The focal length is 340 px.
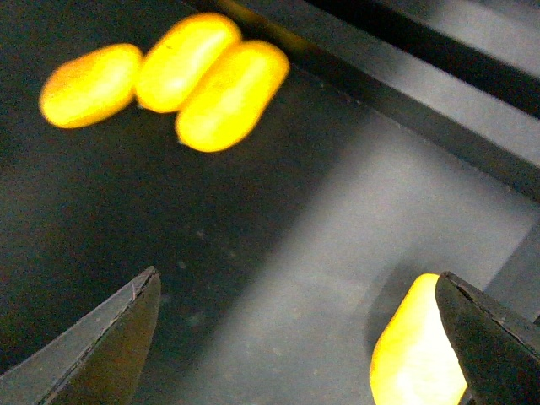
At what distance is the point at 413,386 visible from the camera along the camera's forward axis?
0.22 meters

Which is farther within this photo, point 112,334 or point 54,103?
point 54,103

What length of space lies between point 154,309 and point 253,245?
8.76 inches

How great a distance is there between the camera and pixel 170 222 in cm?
33.3

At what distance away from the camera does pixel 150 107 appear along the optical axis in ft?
1.06

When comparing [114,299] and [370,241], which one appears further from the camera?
[370,241]

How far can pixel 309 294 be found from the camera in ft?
0.98

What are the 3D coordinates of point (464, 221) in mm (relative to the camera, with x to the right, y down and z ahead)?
(166, 13, 284)

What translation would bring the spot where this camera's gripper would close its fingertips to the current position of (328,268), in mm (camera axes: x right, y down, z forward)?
(44, 33, 199)

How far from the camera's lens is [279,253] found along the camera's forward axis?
310 millimetres

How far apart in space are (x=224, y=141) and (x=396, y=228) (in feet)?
0.56

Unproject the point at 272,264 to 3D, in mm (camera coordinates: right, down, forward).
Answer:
(2, 53, 310)

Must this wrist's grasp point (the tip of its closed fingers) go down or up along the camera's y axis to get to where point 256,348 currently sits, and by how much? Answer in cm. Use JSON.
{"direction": "down", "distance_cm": 10.5}

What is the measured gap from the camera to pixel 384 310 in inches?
11.14

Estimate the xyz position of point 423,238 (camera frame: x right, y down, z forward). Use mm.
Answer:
(132, 27, 289)

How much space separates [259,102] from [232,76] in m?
0.03

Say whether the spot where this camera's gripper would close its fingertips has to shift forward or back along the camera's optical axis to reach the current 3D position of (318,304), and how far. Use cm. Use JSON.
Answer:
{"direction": "forward", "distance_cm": 19.5}

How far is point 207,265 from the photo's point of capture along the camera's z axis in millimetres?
321

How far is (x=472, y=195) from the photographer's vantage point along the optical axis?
286 millimetres

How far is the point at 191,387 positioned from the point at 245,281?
0.11 metres

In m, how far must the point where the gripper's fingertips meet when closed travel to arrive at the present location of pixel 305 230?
0.21

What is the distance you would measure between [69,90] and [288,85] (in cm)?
21.5

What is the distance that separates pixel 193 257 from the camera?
12.79 inches

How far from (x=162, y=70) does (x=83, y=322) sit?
0.28m
